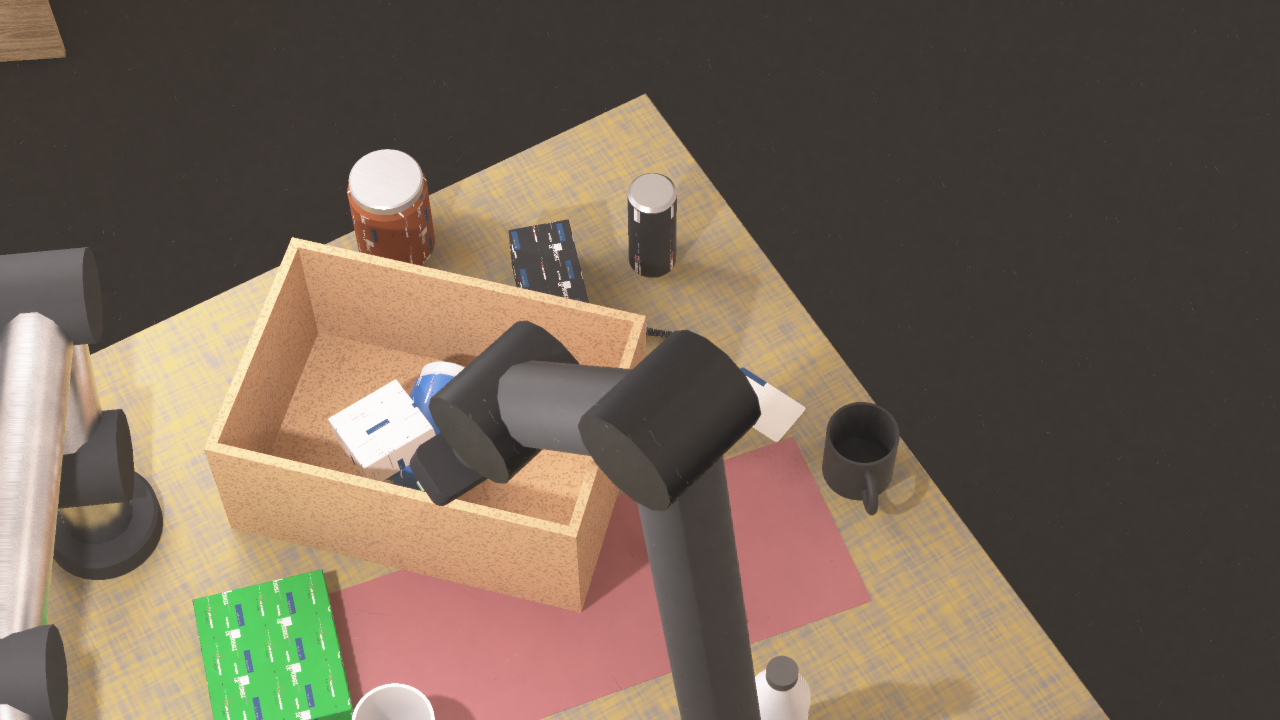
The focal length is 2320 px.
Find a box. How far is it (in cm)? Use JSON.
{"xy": [381, 431], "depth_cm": 235.4}
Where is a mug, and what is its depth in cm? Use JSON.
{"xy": [860, 452], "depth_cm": 245.9}
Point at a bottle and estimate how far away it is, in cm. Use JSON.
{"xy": [782, 691], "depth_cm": 214.0}
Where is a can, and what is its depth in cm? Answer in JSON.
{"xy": [652, 224], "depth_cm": 248.6}
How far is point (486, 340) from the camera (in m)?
2.460
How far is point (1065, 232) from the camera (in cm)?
362.2
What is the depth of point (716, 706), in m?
1.899
